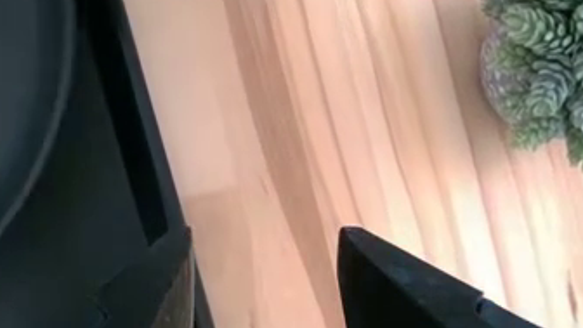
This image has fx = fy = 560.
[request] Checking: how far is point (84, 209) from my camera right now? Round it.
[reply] approximately 31 centimetres
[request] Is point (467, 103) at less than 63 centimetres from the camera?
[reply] yes
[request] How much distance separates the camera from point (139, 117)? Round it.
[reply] approximately 31 centimetres
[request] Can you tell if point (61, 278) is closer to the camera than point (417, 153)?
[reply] yes
